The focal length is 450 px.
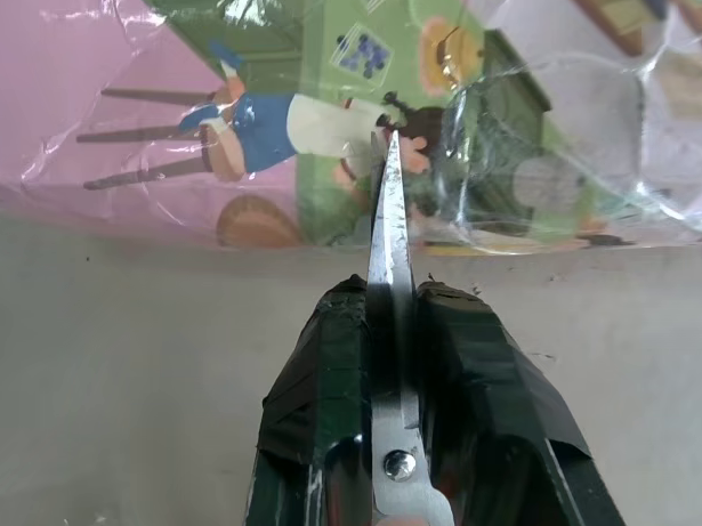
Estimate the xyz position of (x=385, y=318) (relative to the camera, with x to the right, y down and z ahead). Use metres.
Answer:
(0.007, 0.011, 0.090)

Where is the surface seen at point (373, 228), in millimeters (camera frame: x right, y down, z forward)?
(5, -7, 90)

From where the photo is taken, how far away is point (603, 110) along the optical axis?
8.3 cm

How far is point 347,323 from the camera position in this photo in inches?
3.11

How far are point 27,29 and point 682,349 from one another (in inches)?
6.36

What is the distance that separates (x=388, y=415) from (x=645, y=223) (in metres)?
0.063

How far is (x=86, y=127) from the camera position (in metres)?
0.091

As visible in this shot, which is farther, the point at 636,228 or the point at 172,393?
the point at 172,393

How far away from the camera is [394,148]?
90mm

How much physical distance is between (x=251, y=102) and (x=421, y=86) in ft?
0.111

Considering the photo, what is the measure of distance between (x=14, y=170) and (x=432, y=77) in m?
0.088

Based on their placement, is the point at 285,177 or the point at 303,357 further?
the point at 285,177

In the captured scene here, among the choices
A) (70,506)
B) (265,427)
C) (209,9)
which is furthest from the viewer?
(70,506)

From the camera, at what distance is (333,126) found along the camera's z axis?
9.0 cm

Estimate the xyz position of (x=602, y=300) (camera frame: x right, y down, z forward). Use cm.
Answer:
(6.5, 1.0, 11.6)

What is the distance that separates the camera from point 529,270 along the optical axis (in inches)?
4.69

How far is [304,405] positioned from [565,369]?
82 mm

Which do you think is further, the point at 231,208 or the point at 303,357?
the point at 231,208

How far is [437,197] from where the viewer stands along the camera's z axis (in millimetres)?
91

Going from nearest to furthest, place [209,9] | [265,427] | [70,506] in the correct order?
[265,427], [209,9], [70,506]

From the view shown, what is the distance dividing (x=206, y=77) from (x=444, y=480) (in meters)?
0.085

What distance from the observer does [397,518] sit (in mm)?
87

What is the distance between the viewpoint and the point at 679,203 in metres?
0.085
